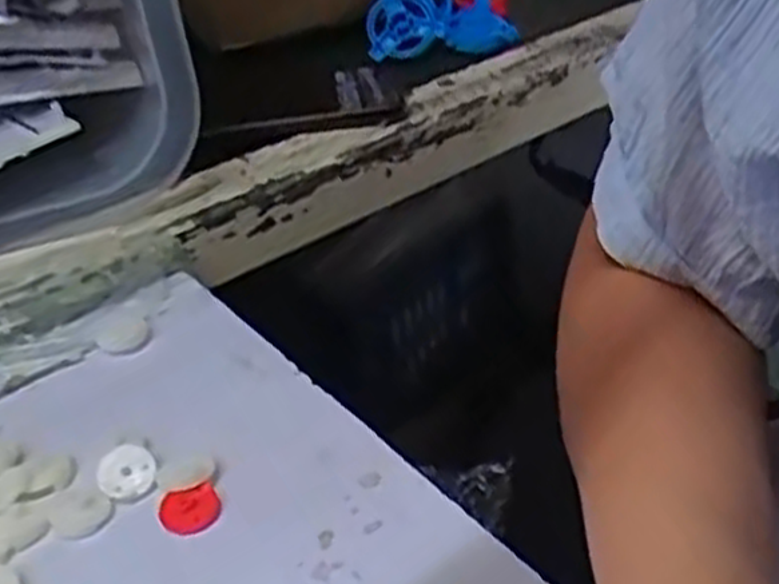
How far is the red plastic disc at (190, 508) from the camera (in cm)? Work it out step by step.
Opposite edges: (158, 519), (221, 501)
True size ≈ 2.6 cm
Size in the image = √((221 - 158)² + (519 - 501)²) = 66 px
Focal length ≈ 990 px
Distance = focal length × true size / size in the image = 990 × 2.6 / 66 = 39.0 cm
